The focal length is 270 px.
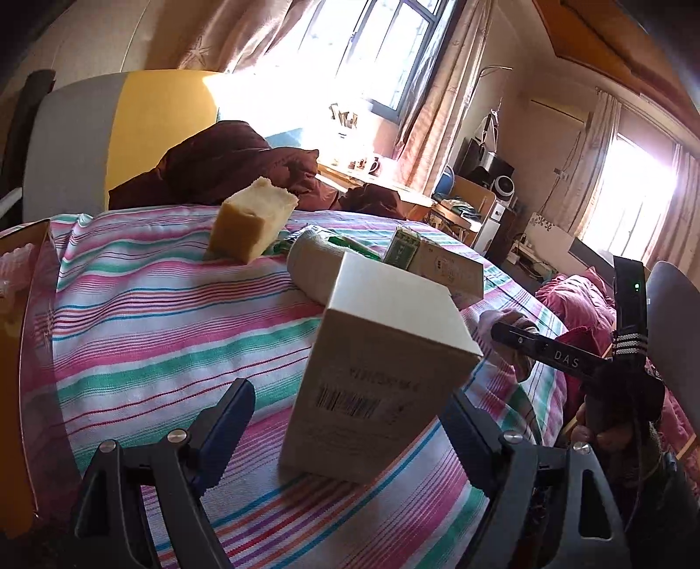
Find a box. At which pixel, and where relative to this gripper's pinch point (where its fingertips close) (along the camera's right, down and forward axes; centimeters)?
(376, 372), offset (1.0, -1.4, -5.0)

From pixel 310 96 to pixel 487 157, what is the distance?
2095 millimetres

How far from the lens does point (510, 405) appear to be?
20.3cm

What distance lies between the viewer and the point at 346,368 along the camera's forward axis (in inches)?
3.17

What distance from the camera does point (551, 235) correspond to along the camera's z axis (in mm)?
2101

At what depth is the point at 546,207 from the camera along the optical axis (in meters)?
2.12

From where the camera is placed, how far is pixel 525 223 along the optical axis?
91.14 inches

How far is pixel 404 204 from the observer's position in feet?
3.79

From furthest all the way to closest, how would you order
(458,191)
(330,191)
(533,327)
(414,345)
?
(458,191)
(330,191)
(533,327)
(414,345)

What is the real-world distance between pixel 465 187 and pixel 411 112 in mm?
893

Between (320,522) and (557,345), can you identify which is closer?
(320,522)

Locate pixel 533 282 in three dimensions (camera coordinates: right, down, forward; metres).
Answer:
(1.861, -0.237, 2.160)

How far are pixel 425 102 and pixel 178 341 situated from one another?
188.9 centimetres

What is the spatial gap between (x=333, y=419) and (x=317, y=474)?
0.05m

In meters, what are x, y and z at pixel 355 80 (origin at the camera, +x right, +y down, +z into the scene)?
(0.064, -1.299, 1.147)

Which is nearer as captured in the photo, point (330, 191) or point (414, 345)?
point (414, 345)

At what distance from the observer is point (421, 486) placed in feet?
0.41

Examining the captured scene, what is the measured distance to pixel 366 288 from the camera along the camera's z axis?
3.50 inches
